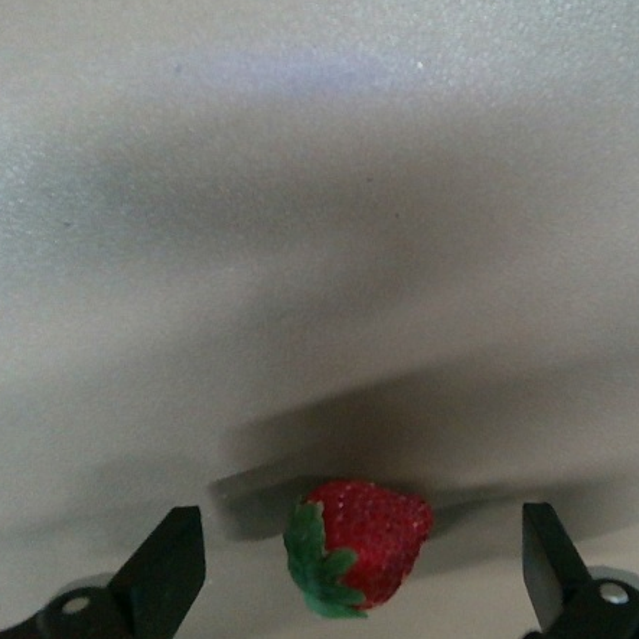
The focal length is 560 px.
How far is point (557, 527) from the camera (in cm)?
13.3
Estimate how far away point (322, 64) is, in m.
0.108
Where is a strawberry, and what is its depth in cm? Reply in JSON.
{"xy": [357, 534], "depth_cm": 13.0}
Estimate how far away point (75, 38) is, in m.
0.107
